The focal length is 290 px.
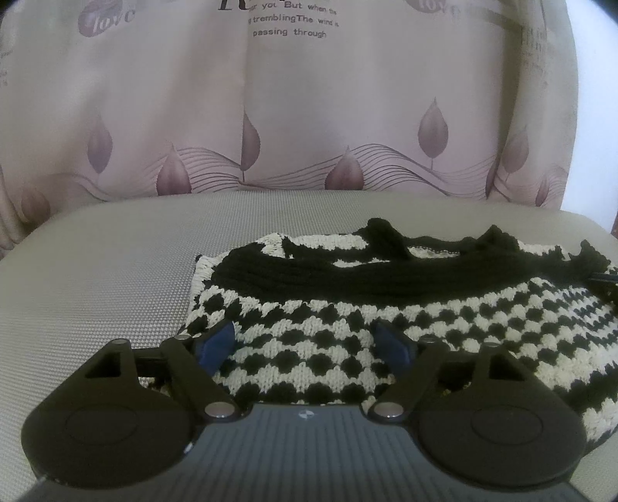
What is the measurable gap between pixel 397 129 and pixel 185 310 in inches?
14.24

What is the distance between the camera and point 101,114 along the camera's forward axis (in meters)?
0.312

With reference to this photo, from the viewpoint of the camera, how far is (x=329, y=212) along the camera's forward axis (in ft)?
1.142

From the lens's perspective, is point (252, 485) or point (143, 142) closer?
point (252, 485)

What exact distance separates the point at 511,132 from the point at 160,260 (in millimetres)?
532

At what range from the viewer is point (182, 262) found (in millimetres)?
253

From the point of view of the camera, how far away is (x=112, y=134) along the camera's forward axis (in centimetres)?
33.6

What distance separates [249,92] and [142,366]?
32.6cm

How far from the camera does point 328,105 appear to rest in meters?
0.333

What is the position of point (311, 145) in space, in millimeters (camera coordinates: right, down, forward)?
(9, -148, 366)

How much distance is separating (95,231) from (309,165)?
0.307 meters

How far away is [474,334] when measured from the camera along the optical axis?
136 millimetres

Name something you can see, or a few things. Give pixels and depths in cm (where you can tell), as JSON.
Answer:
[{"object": "grey woven table", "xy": [96, 278], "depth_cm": 22.6}, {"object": "pink curtain", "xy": [309, 116], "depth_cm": 33.7}, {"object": "small black-and-cream checkered knit garment", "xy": [386, 309]}]

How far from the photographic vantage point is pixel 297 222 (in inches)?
12.70

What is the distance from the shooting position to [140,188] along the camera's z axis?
1.281 feet

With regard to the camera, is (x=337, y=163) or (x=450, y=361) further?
(x=337, y=163)

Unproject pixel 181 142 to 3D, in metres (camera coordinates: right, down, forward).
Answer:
(-0.175, -0.162, 0.360)

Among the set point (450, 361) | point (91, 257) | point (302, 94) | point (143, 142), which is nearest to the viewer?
point (450, 361)
